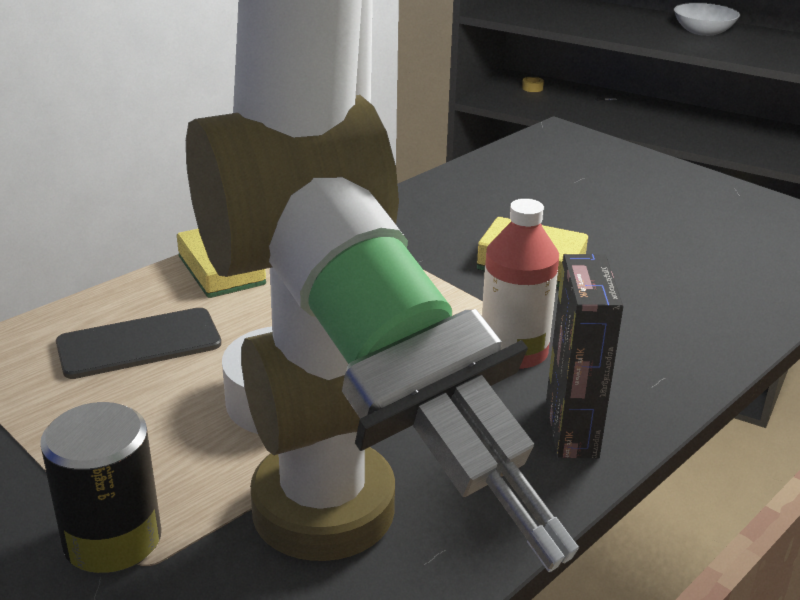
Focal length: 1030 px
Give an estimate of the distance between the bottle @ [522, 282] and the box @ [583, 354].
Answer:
13.5 cm
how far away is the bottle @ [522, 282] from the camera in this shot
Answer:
94.8 cm
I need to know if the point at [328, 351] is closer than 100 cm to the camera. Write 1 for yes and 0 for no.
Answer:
1
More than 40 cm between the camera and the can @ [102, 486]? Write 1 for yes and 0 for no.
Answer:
1
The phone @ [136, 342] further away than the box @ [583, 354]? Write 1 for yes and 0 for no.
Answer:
1
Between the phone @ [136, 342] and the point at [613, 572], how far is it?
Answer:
119.0 cm
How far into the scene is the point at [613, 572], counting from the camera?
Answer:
189.4 cm
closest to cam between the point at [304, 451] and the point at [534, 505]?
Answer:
The point at [534, 505]
